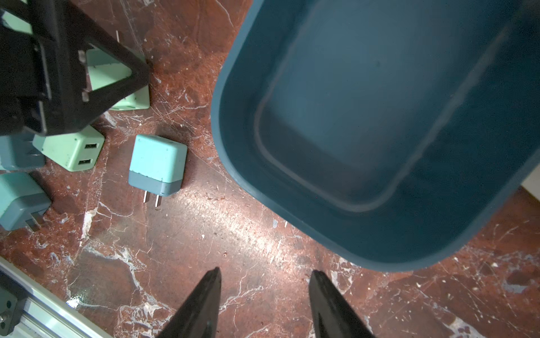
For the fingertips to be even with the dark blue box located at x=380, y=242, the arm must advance 33 millimeters.
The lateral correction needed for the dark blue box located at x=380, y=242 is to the right.
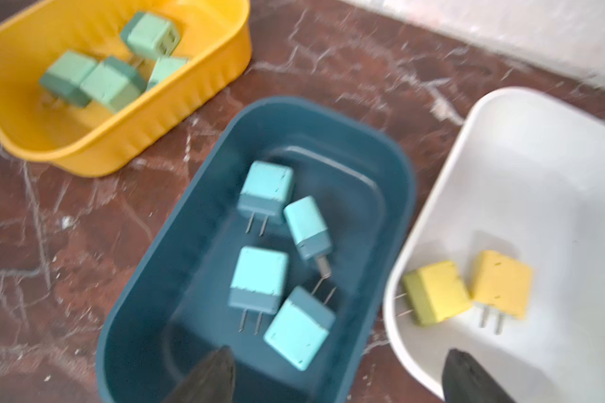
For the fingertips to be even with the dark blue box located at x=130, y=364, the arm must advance 84 millimeters.
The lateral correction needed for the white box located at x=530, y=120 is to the right.
